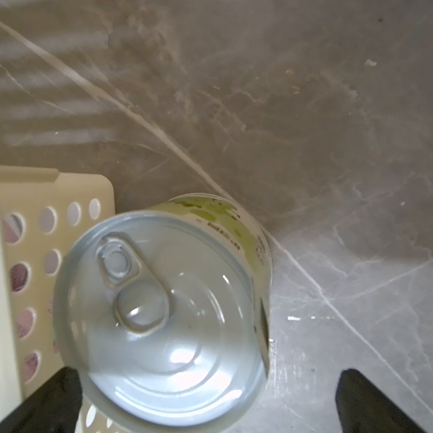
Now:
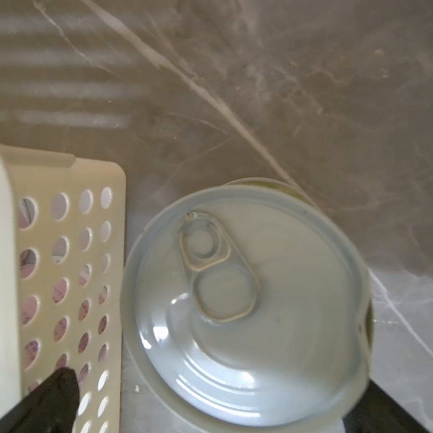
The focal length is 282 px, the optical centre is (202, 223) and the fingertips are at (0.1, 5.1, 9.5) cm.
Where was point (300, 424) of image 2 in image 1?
[222, 420]
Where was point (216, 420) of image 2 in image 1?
[154, 424]
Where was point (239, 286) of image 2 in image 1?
[152, 300]
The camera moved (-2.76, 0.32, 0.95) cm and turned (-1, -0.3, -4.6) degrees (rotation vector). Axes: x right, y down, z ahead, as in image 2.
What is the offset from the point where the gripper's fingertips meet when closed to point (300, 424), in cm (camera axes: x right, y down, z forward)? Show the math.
In image 1: (222, 420)
Lens distortion: small
Without the rotation = (222, 420) rotated by (1, 0.3, 4.6) degrees = (208, 414)
Shift in x = 208 - 300 = -92 px
Pixels from centre = 208 - 202 = 6 px
Depth = (focal length * move right - pixels from centre * move ahead) / shift = (282 * (-2.76) - 6 * 0.95) / (-92) = (-778.32 - 5.7) / (-92) = -784.02 / (-92) = 8.5 cm
Right of the camera: about 2.9 cm
Down from the camera: about 5.6 cm
From the fingertips = (right, down, depth) - fingertips = (2.9, 5.6, 8.5) - (0.1, 5.1, 9.5) = (2.8, 0.5, -1.0) cm
Is that point where the fingertips would close? maybe
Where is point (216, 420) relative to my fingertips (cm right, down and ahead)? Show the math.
In image 1: (154, 424)
Lens distortion: small
Without the rotation = (154, 424) rotated by (1, 0.3, 4.6) degrees = (141, 412)
Shift in x = 141 - 216 = -75 px
Pixels from centre = 141 - 202 = -61 px
Depth = (focal length * move right - pixels from centre * move ahead) / shift = (282 * (-2.76) - (-61) * 0.95) / (-75) = (-778.32 - (-57.95)) / (-75) = -720.37 / (-75) = 9.6 cm
Right of the camera: about 0.5 cm
Down from the camera: about 6.2 cm
From the fingertips = (right, down, depth) - fingertips = (0.5, 6.2, 9.6) - (0.1, 5.1, 9.5) = (0.4, 1.1, 0.1) cm
Is that point where the fingertips would close? maybe
